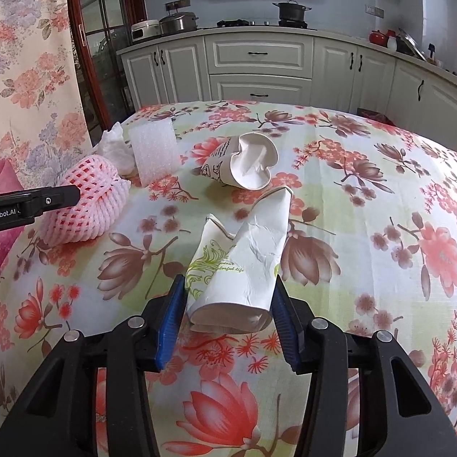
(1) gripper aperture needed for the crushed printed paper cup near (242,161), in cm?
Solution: ~5 cm
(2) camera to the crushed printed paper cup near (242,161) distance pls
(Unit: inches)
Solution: ~7 in
